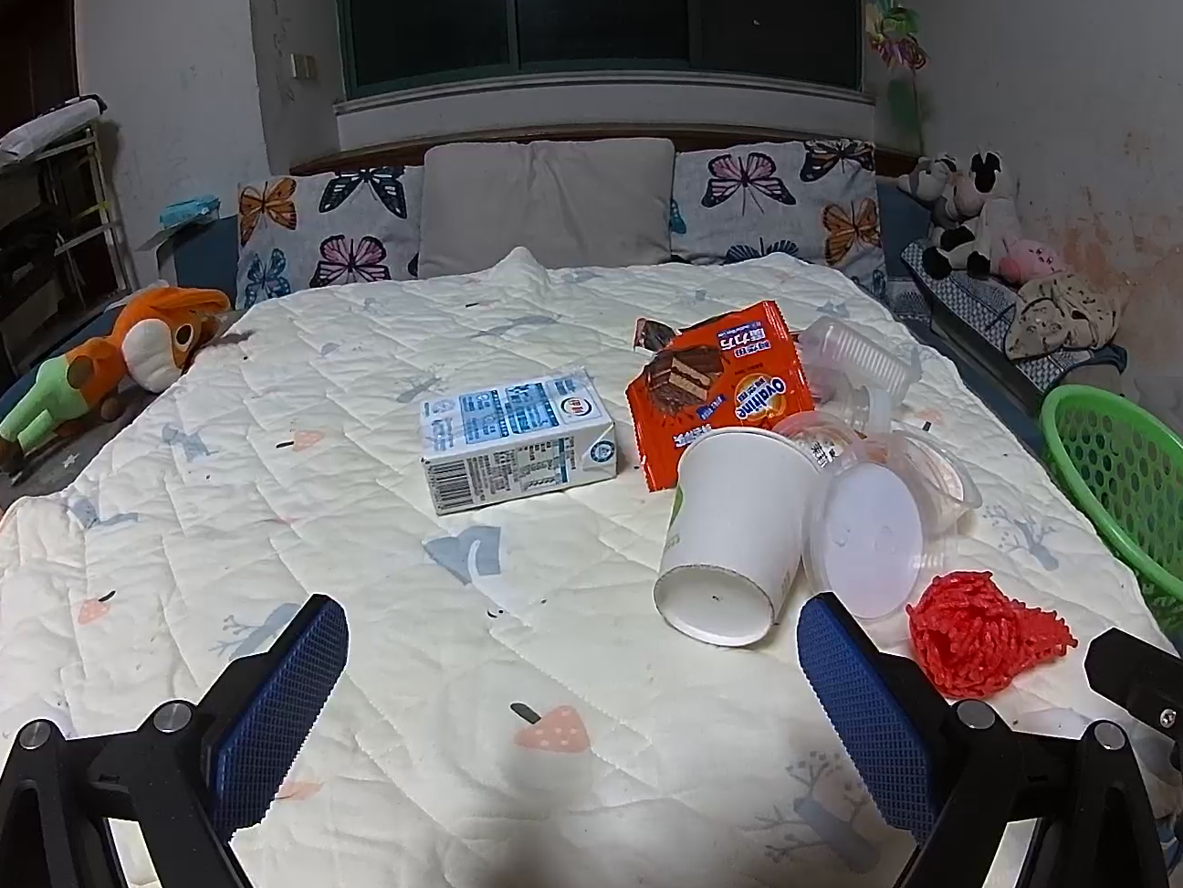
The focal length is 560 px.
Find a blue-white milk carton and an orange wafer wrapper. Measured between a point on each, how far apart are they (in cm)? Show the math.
Blue-white milk carton: pixel (518, 437), depth ≈ 30.0 cm
Orange wafer wrapper: pixel (719, 387), depth ≈ 32.1 cm
Offset in the image plane ≈ 11.9 cm
Depth offset = 32.1 - 30.0 = 2.1 cm
Total distance = √(offset in the image plane² + depth offset²) = √(11.9² + 2.1²) = 12.1 cm
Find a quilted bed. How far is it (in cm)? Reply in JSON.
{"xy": [314, 513], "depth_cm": 31.9}
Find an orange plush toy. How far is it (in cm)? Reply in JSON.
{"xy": [111, 363], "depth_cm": 43.8}
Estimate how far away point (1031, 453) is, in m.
0.330
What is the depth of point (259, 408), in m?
0.434
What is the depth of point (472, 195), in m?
1.181
